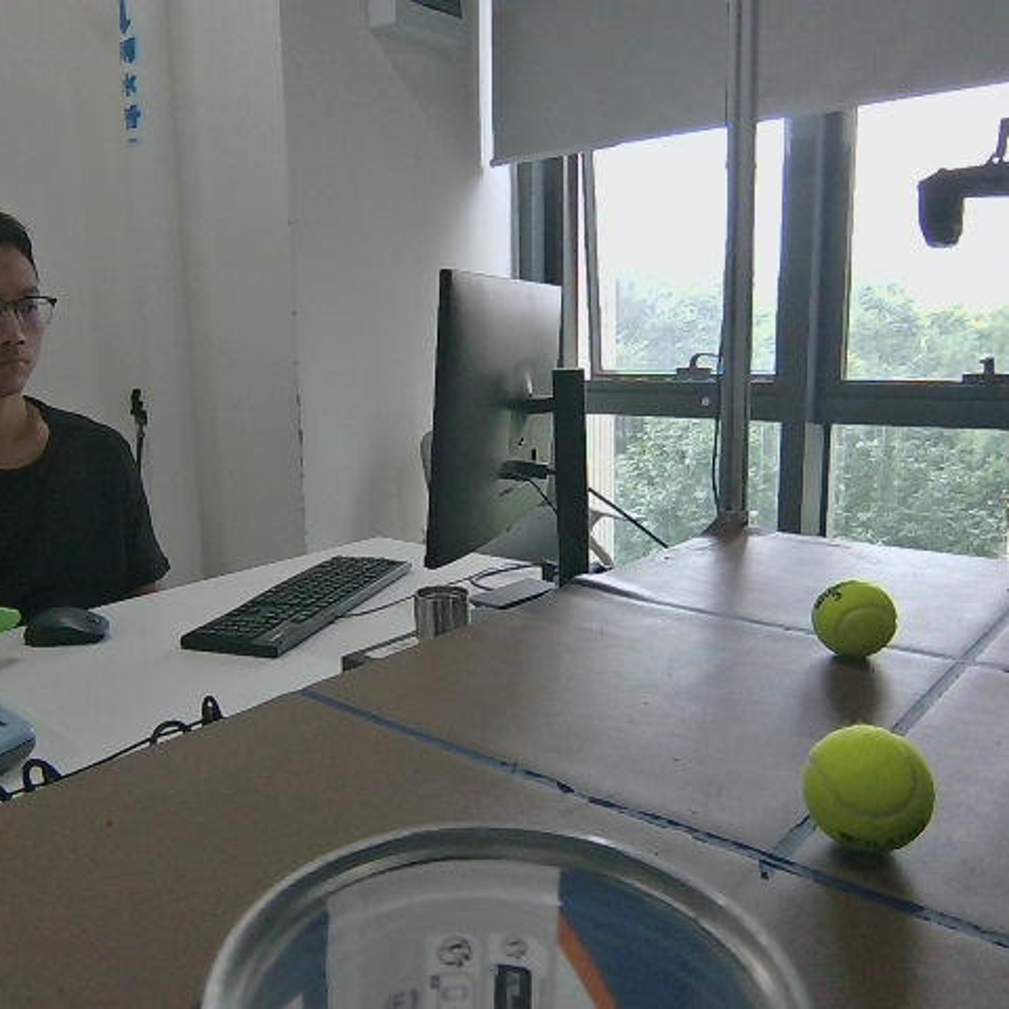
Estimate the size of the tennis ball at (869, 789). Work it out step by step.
Real size ≈ 6.6 cm
Edges: (869, 726), (869, 852)
Size in the image = 852 - 726 = 126 px
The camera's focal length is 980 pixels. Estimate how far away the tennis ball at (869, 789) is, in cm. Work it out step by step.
Depth = focal length * real size / size in the image = 980 * 6.6 / 126 = 51.3 cm
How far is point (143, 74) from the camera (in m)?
2.489
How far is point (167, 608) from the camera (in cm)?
143.3
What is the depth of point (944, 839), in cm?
54.9
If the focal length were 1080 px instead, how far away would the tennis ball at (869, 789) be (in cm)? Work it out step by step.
Depth = focal length * real size / size in the image = 1080 * 6.6 / 126 = 56.6 cm
